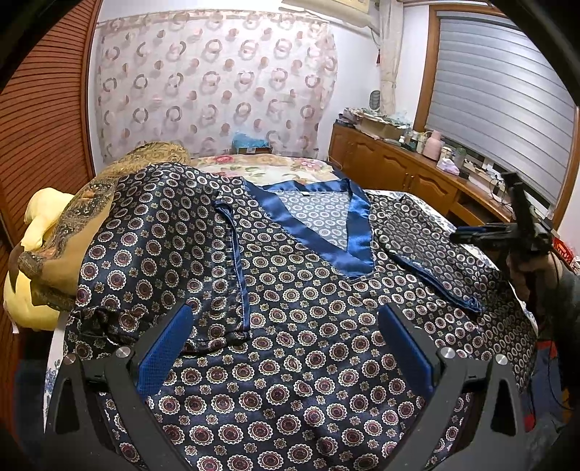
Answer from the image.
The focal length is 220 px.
Measured from the camera, the spot at (239, 234) is 26 centimetres away.
Measured in 3D, the distance from the spot at (331, 113) to the spot at (239, 234) is 221 centimetres.
In the comparison between the spot at (363, 408) and the spot at (340, 363), the closer to the camera is the spot at (363, 408).
The spot at (350, 384) has a depth from the camera of 13 centimetres.
